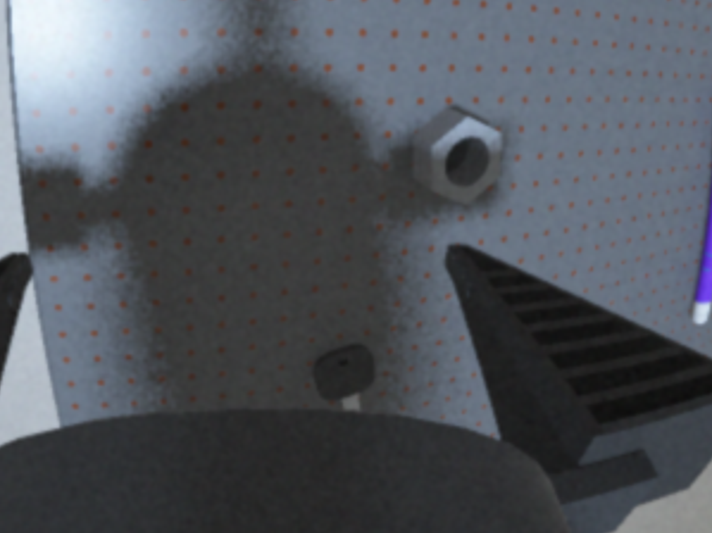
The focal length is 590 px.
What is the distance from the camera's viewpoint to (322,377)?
8.58 inches

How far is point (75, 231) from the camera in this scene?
0.534 ft

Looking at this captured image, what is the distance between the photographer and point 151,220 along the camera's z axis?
17.0 centimetres

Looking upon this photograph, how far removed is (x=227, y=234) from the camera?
181 millimetres

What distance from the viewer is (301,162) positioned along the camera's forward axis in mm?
179

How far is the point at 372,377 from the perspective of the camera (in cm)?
22.7

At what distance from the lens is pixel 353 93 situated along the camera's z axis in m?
0.174

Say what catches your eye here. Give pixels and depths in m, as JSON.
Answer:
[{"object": "key", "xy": [344, 374], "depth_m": 0.221}, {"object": "nut", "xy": [472, 165], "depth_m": 0.195}]

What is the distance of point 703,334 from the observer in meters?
0.325
